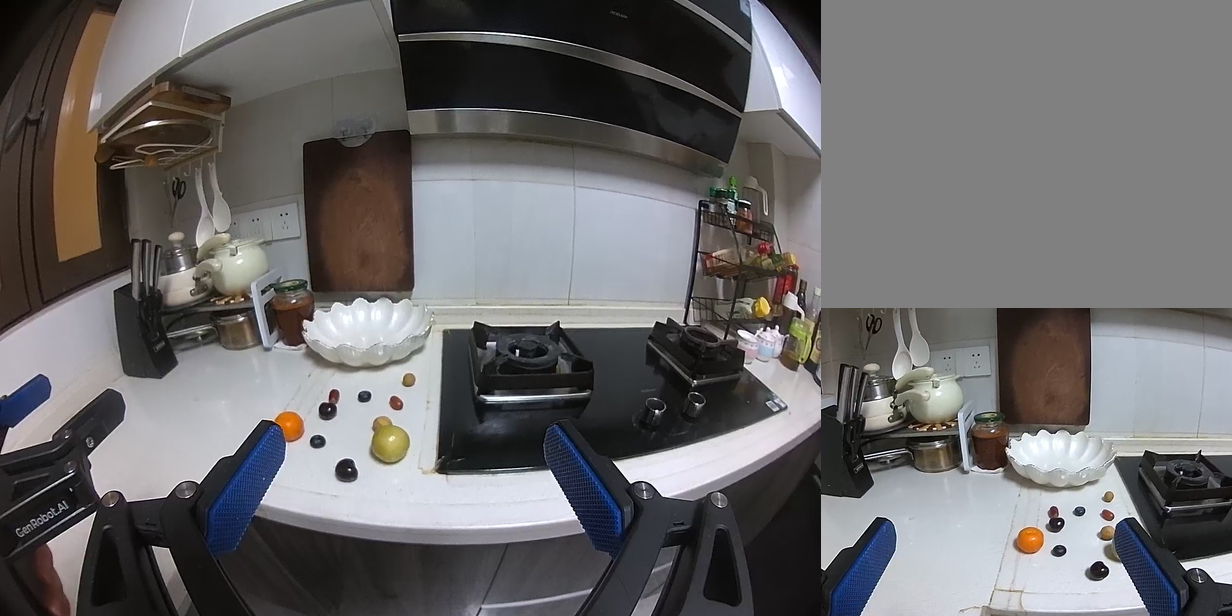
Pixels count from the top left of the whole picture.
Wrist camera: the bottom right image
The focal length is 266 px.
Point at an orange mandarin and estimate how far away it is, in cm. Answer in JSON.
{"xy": [1031, 539], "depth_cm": 40.5}
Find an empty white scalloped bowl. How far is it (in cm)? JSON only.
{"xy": [1060, 457], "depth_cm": 75.8}
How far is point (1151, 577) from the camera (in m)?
0.07
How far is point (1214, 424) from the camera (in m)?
0.71
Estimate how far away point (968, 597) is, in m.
0.33
